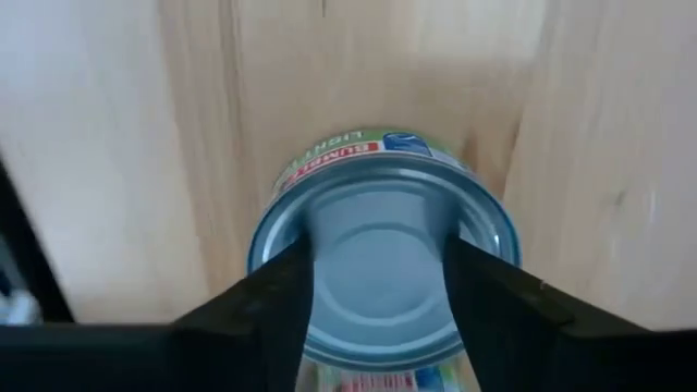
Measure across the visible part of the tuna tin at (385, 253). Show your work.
Real size ≈ 8.3 cm
Edge pixels: (314, 145), (452, 354)
Size in the image = sqrt((452 - 314)^2 + (354 - 145)^2) = 250 px
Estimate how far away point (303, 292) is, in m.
0.087
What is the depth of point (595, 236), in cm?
13.1
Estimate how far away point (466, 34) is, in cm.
9.8
